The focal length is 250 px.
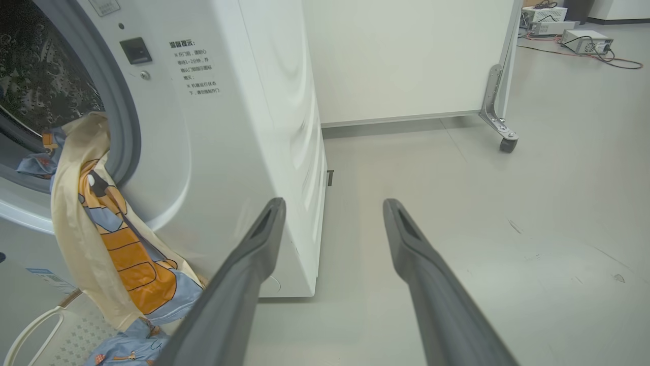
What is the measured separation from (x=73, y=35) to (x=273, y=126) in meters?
0.191

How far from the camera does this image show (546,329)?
1.208ft

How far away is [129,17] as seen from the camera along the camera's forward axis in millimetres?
195

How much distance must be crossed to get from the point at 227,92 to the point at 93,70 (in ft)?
0.432

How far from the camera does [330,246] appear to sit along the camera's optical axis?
54.9 cm

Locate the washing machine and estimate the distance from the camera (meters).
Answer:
(244, 127), 0.234 meters

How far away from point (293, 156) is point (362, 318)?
300 millimetres

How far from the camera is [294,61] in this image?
40.6 centimetres

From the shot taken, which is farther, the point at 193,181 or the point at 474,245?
the point at 474,245

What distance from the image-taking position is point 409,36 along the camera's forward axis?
26.99 inches

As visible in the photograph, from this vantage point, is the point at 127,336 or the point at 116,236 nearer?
the point at 116,236

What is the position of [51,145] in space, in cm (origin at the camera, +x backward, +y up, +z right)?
(-30.8, 4.4, -35.8)

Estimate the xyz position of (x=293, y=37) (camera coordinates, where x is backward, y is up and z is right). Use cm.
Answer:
(-41.0, 23.6, -5.0)

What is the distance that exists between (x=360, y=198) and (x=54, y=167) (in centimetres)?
58.0

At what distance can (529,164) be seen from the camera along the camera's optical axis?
2.214 feet

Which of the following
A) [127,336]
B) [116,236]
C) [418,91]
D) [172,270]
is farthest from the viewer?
[418,91]

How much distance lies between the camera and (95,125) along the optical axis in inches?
13.29

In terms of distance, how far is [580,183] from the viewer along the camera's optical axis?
23.35 inches
